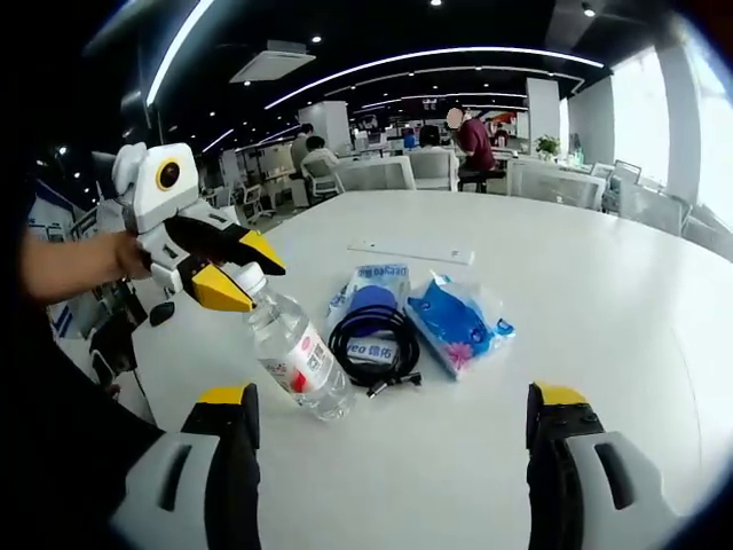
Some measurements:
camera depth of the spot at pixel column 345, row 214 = 0.91 m
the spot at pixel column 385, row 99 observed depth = 4.61 m
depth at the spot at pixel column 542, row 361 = 0.28 m
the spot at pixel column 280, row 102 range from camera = 4.30 m
